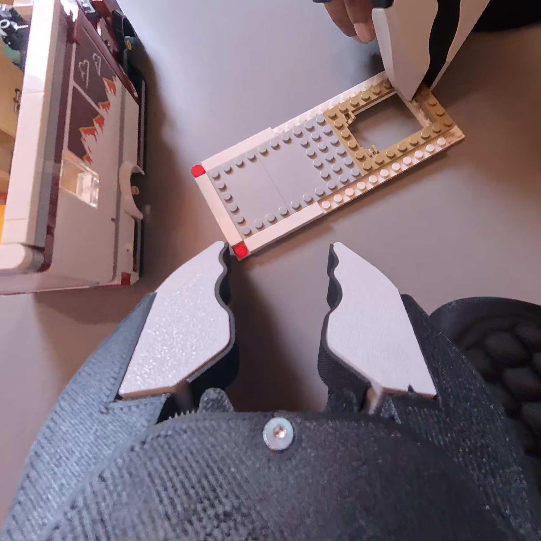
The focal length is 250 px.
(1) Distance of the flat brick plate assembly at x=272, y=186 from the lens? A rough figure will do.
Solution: 15 cm
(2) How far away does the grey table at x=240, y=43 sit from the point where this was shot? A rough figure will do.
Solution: 17 cm
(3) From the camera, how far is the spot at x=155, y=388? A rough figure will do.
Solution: 6 cm
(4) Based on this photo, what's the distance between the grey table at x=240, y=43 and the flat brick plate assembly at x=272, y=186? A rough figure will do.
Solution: 11 cm
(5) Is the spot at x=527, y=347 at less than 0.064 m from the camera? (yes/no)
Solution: no
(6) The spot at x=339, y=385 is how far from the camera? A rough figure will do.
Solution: 7 cm
